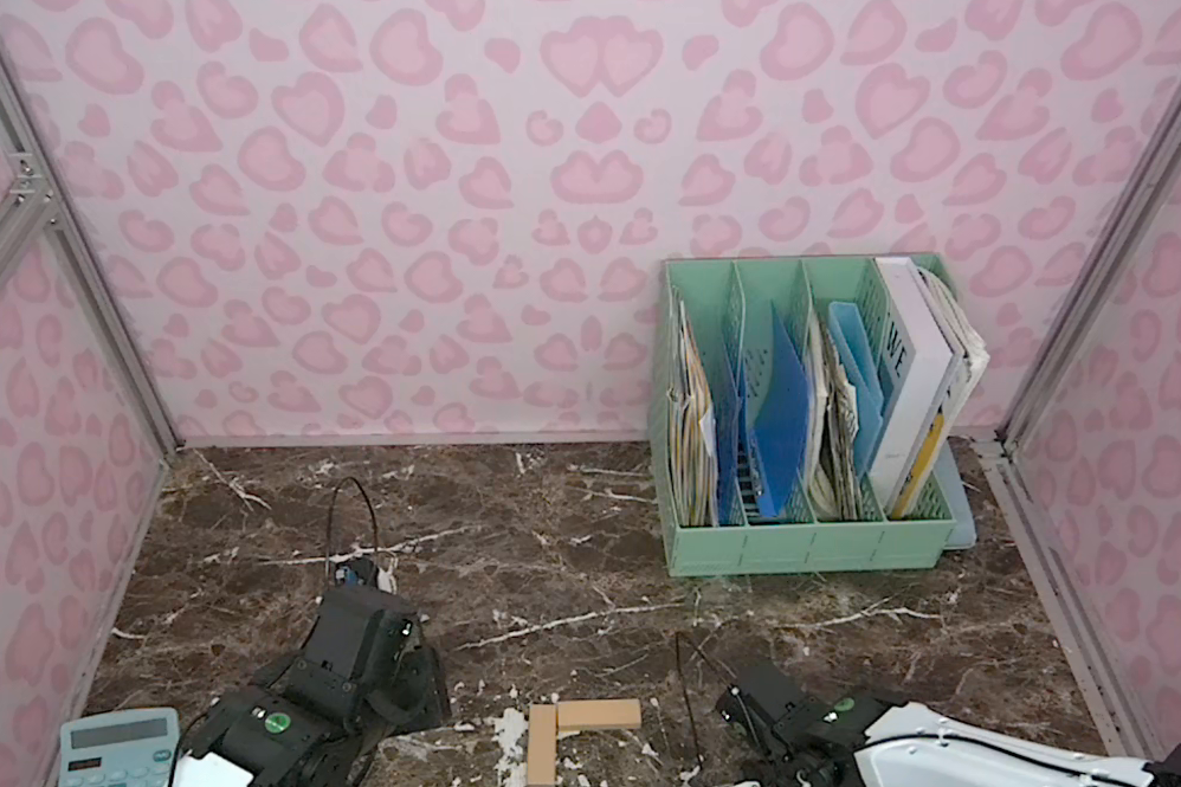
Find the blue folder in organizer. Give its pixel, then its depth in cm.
(782, 492), 111.2 cm
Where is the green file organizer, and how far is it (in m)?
(800, 411), 0.987 m
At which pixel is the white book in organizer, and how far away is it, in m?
(905, 457), 1.060 m
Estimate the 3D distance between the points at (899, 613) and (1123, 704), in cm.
26.6
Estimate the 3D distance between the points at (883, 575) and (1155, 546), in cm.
29.3
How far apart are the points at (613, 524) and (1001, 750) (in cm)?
63.8
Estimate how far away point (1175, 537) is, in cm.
97.6
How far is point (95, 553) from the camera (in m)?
1.112
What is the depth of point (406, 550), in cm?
111.5
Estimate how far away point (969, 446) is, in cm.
123.3
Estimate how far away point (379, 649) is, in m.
0.611
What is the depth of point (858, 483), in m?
1.046
